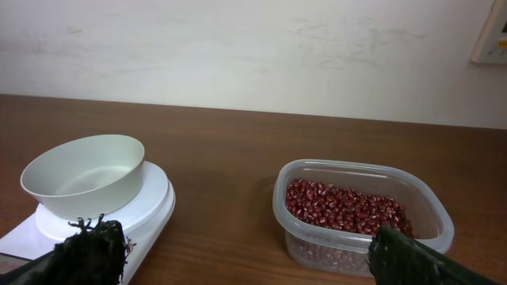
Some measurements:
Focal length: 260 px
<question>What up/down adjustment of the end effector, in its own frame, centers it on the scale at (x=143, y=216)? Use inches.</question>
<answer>down 4.7 inches</answer>
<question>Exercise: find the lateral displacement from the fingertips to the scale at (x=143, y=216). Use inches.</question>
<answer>left 4.6 inches</answer>
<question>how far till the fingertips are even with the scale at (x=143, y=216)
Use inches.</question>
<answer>5.8 inches</answer>
